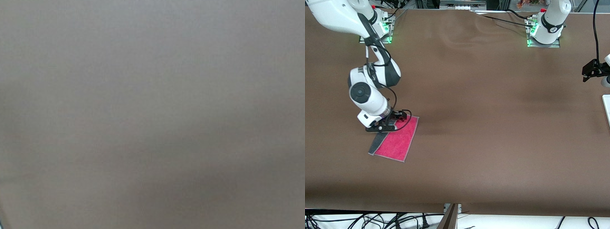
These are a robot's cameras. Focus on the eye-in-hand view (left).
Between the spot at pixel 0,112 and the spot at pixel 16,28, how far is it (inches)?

4.4 inches

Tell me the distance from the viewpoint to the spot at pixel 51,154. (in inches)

23.3 inches

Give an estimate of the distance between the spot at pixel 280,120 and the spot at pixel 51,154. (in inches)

12.0 inches

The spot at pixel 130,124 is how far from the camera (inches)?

22.4 inches

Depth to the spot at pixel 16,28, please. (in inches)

22.2 inches

